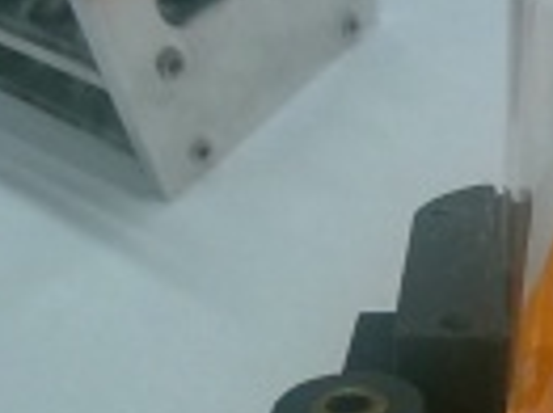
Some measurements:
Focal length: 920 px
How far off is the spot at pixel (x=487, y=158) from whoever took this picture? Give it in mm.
259 millimeters

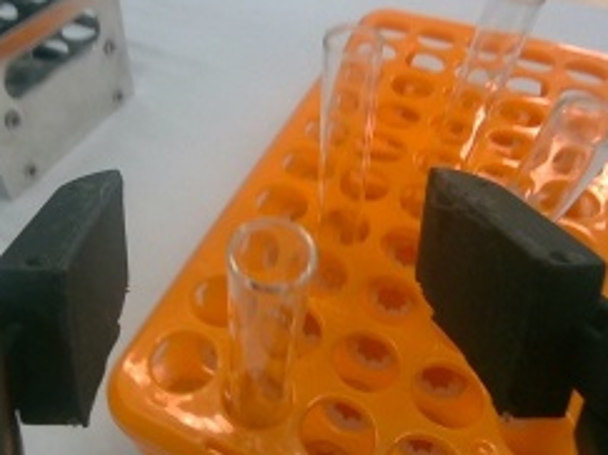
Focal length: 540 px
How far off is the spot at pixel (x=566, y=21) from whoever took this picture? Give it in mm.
377 millimeters

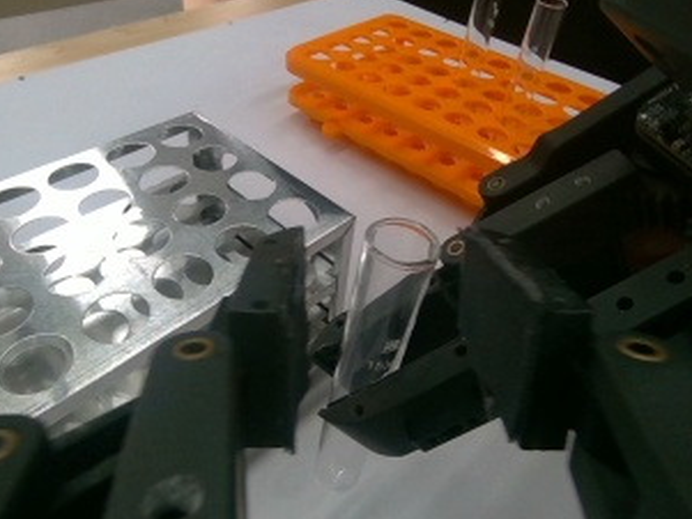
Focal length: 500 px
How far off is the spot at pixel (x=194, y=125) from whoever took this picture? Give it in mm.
215 millimeters

